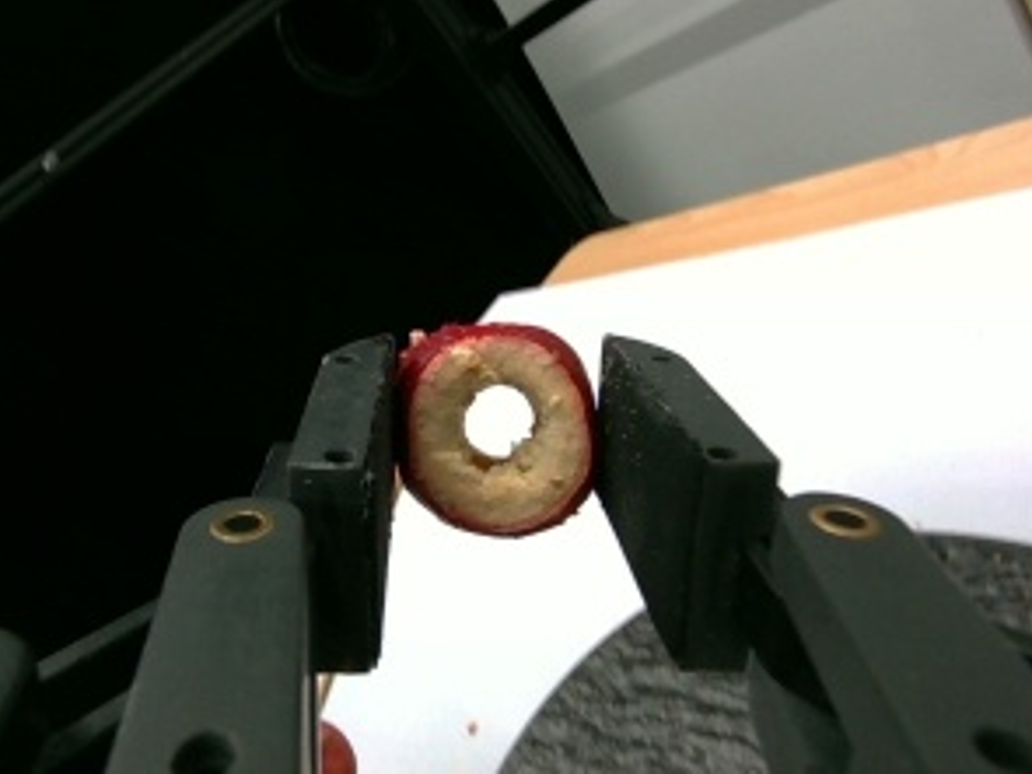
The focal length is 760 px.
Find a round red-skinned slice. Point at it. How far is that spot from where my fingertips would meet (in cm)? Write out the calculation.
Where the fingertips would meet: at (496, 397), depth ≈ 11.2 cm
Round red-skinned slice: at (495, 495), depth ≈ 8.4 cm
Forward = object depth - fingertip depth = 8.4 - 11.2 = -2.8 cm
Right of the fingertips ≈ -0.2 cm
Down from the fingertips ≈ 0.9 cm
Distance = √(forward² + right² + down²) = √((-2.8)² + (-0.2)² + 0.9²) = 2.9 cm
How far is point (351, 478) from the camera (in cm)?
7.0
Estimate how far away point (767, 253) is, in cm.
41.2
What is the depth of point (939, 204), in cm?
36.1
